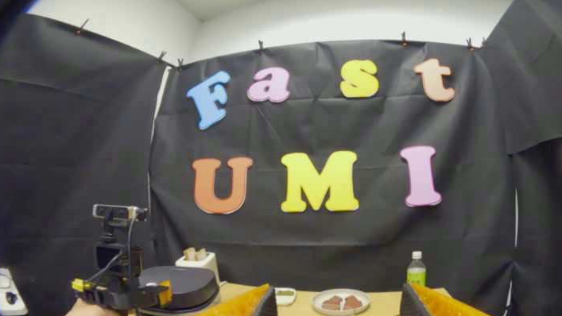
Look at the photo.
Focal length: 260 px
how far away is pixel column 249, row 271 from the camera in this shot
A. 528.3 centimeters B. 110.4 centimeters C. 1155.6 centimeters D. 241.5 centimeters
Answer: B
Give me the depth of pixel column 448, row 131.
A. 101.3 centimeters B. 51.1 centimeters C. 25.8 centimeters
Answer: A
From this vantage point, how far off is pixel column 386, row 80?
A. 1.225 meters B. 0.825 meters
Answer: A
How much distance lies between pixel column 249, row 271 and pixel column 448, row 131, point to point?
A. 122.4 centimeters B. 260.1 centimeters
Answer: A
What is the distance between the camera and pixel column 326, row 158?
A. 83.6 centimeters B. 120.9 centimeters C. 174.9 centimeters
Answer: B
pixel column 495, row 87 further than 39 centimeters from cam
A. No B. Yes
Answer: B
